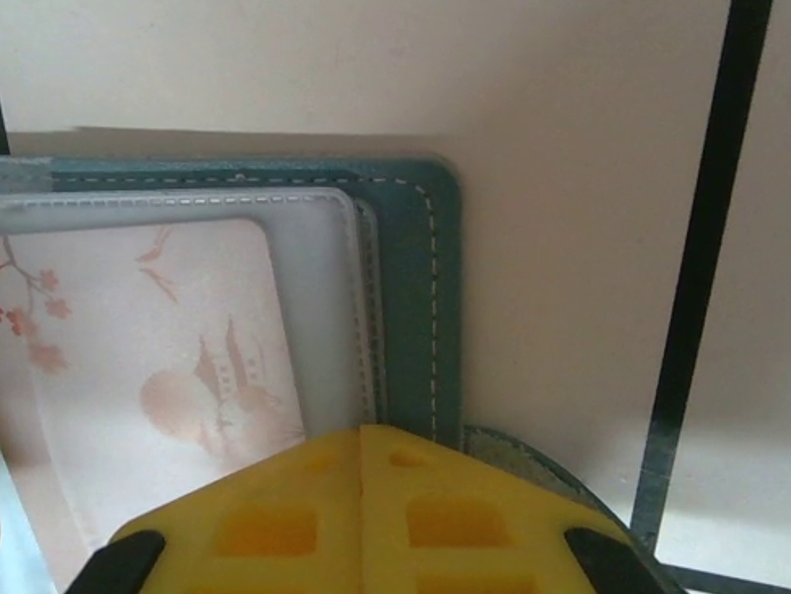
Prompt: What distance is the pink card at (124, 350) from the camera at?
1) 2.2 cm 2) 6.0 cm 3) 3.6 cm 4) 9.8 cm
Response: 4) 9.8 cm

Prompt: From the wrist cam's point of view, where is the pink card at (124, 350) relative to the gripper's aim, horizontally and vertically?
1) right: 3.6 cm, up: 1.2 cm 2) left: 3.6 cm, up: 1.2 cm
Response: 2) left: 3.6 cm, up: 1.2 cm

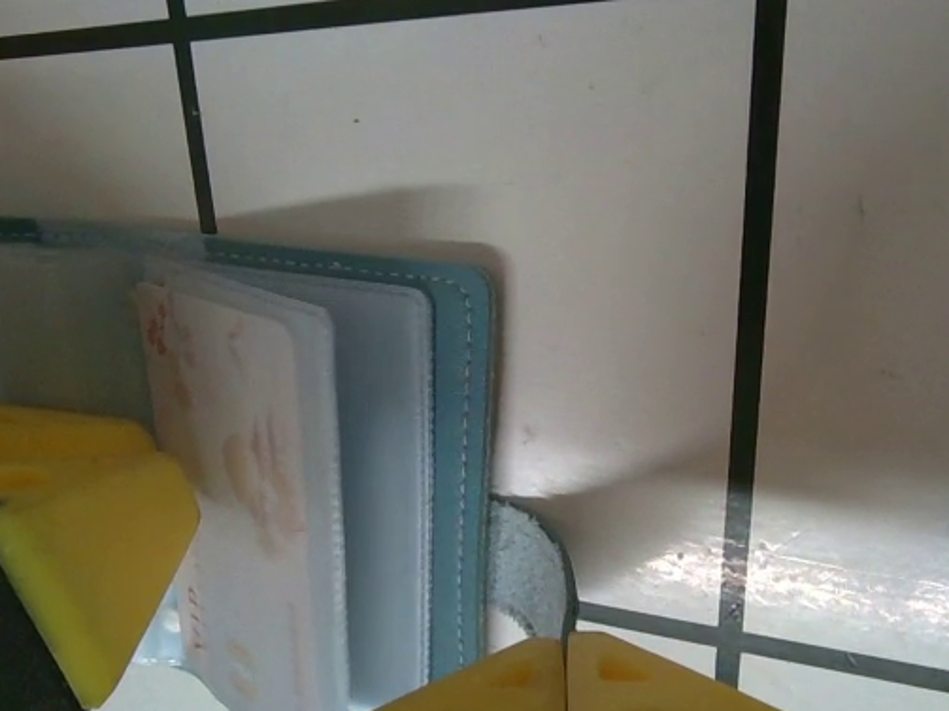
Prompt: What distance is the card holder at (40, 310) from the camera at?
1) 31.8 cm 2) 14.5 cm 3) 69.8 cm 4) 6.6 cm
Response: 2) 14.5 cm

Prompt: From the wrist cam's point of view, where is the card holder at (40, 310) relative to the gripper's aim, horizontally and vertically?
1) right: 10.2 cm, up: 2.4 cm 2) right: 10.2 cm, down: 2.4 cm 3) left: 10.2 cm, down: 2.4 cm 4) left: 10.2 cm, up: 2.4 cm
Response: 4) left: 10.2 cm, up: 2.4 cm

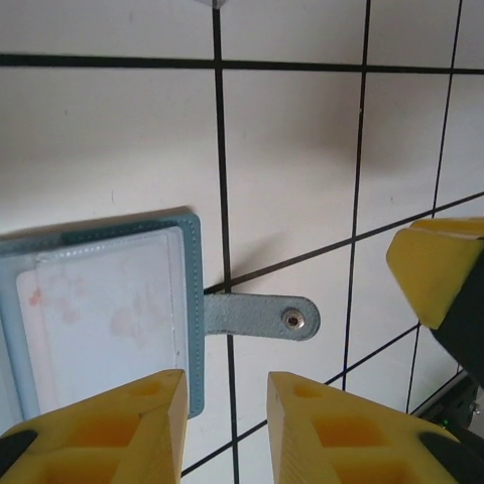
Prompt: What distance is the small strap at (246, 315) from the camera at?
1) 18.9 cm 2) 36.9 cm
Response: 1) 18.9 cm

